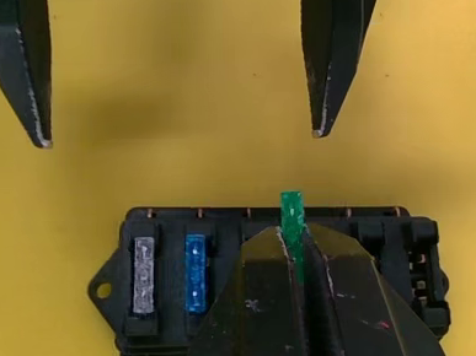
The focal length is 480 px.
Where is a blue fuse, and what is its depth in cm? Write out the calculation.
Position in the image: (196, 241)
Edge pixels: (196, 235), (196, 313)
Size in the image = 313 − 235 = 78 px
Physical size ≈ 2.0 cm
Distance from the camera = focal length × physical size / size in the image = 480 × 2.0 / 78 = 12.3 cm
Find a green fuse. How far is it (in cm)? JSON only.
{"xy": [292, 204], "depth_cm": 10.0}
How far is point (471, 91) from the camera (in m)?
0.18
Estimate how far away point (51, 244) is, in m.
0.14
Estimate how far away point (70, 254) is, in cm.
13.9
